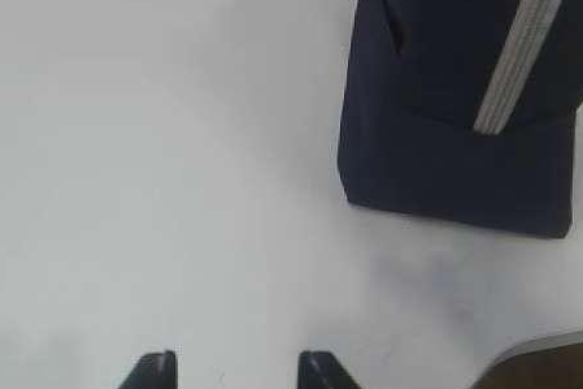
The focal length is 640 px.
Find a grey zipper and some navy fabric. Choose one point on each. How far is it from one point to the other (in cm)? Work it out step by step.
Grey zipper: pixel (543, 3), depth ≈ 27.6 cm
Navy fabric: pixel (439, 0), depth ≈ 29.2 cm
Difference in the image plane ≈ 4.0 cm
Depth difference = 29.2 - 27.6 = 1.6 cm
Straight-line distance = √(difference in the image plane² + depth difference²) = √(4.0² + 1.6²) = 4.3 cm
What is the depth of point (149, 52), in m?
0.544
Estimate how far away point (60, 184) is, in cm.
46.1
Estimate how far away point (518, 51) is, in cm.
29.3
